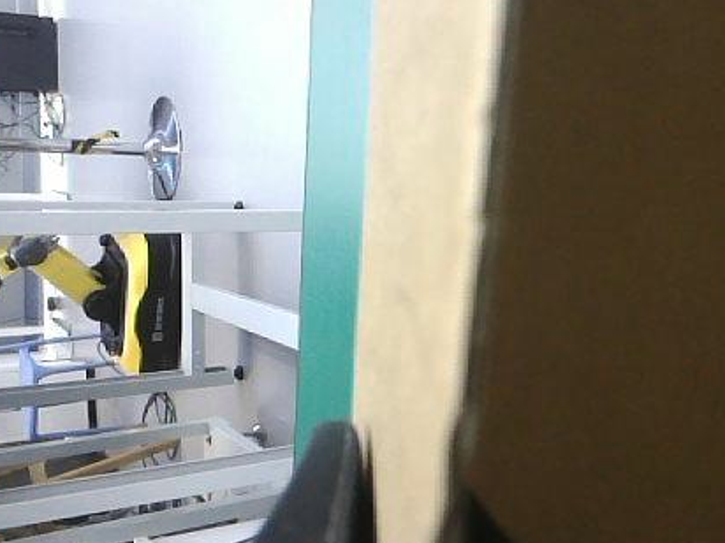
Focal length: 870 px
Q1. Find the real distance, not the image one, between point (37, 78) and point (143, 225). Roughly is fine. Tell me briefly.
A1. Straight line: 283 cm.

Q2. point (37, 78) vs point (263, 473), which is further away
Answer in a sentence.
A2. That's point (37, 78).

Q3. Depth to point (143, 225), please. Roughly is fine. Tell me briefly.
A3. Approximately 202 cm.

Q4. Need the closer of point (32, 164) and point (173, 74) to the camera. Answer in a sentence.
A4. I'd say point (173, 74).

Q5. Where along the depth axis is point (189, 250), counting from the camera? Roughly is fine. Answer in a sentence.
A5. That's 287 cm.

